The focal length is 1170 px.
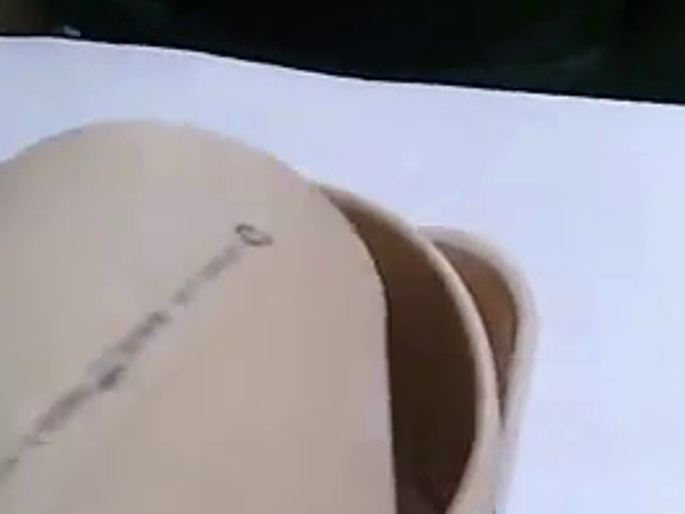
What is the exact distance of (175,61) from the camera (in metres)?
0.411

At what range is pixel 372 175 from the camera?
0.380 m

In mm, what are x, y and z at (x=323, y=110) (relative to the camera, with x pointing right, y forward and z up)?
(-6, 395, 48)

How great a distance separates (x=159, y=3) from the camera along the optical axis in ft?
2.432

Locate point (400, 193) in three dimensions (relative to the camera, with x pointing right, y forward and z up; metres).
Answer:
(0.019, 0.375, 0.020)

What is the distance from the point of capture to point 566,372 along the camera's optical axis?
338 millimetres

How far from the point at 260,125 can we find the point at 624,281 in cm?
13.0

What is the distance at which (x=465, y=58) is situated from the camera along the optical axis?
28.48 inches

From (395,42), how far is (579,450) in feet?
1.427

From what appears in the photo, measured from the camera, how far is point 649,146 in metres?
0.377

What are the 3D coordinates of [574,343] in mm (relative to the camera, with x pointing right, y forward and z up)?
(69, 343, -26)

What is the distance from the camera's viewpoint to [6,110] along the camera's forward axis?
405mm

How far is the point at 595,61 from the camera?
72.5cm

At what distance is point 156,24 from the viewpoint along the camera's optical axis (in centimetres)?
75.1
